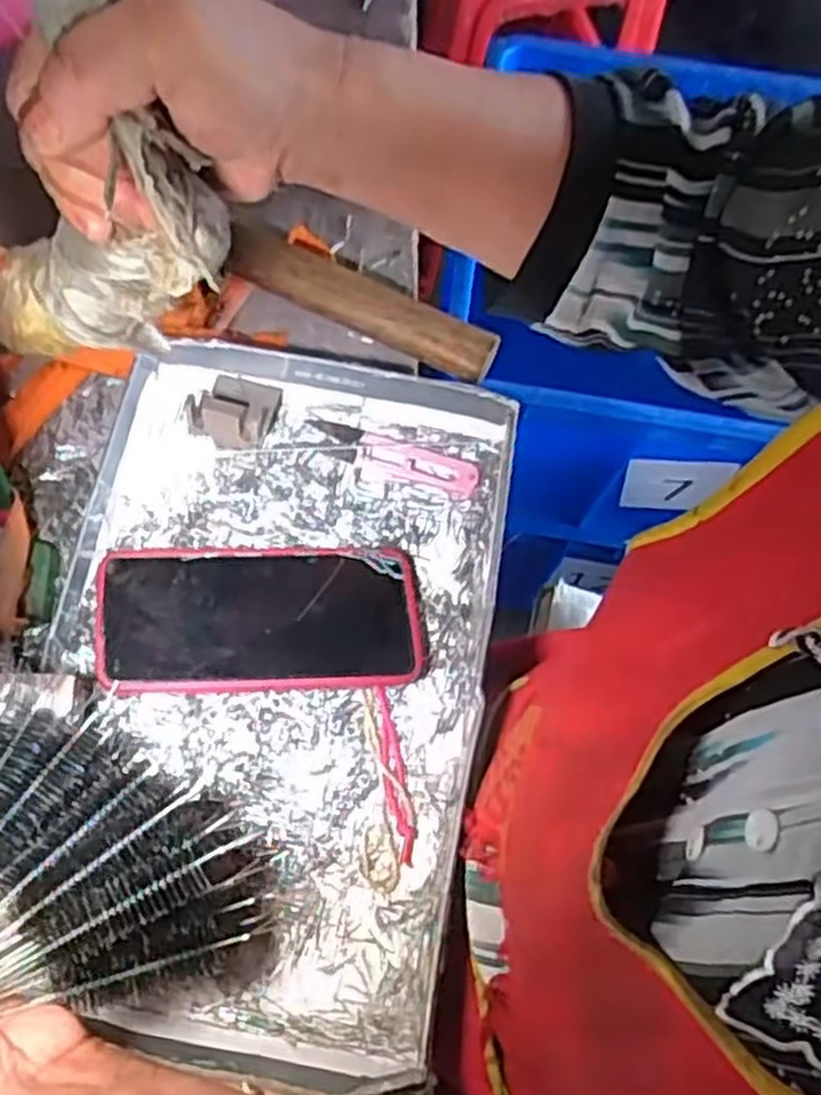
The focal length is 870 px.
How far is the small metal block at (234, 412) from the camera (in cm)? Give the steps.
Opposite edges: (188, 409), (280, 409)
Physical size parallel to the image plane ≈ 5.2 cm
Apparent size = 280 − 188 = 92 px
Depth = focal length × physical size ÷ apparent size = 870 × 5.2 ÷ 92 = 49.2 cm
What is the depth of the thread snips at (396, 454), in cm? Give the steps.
Opposite edges: (316, 445), (477, 487)
Physical size parallel to the image plane ≈ 9.4 cm
Apparent size = √((477 − 316)² + (487 − 445)²) = 166 px
Depth = focal length × physical size ÷ apparent size = 870 × 9.4 ÷ 166 = 49.3 cm
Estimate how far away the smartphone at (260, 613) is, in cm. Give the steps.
Opposite edges: (95, 622), (421, 622)
Physical size parallel to the image plane ≈ 16.6 cm
Apparent size = 421 − 95 = 326 px
Depth = focal length × physical size ÷ apparent size = 870 × 16.6 ÷ 326 = 44.3 cm
